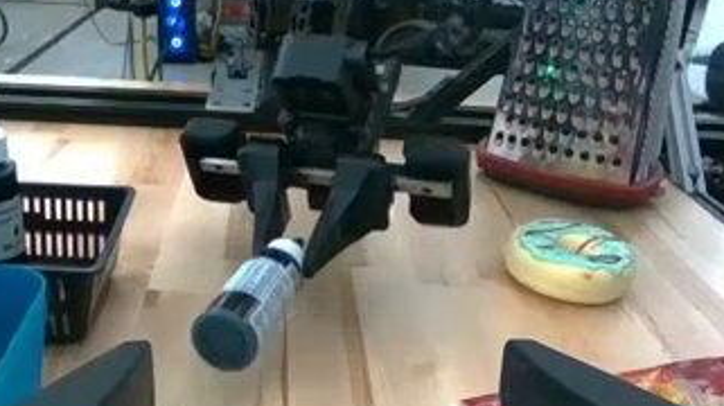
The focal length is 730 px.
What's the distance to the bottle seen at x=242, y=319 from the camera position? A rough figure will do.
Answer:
roughly 14 in
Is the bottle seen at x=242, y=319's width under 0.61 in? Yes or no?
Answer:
no
